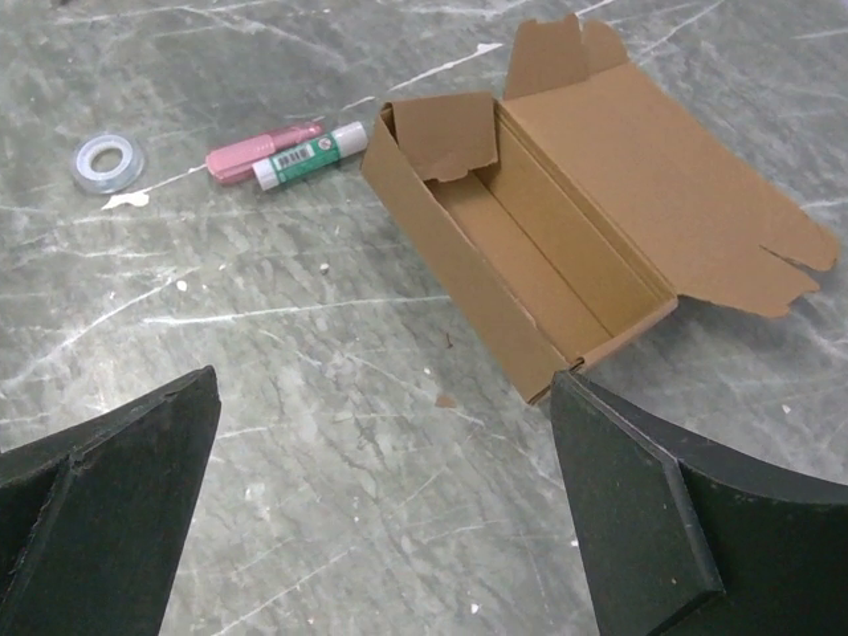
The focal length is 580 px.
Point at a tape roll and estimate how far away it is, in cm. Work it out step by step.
Position in the image: (105, 182)
Endpoints: (73, 164), (143, 164)
Size in the image = 143 - 73 = 70 px
Real size ≈ 4.9 cm
Depth = focal length * real size / size in the image = 580 * 4.9 / 70 = 40.6 cm
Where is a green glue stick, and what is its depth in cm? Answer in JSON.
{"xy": [339, 145], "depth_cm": 40.2}
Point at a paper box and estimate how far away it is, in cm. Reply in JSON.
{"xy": [577, 208], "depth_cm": 36.3}
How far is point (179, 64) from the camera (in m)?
0.45
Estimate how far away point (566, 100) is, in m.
0.40
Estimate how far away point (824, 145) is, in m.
0.42
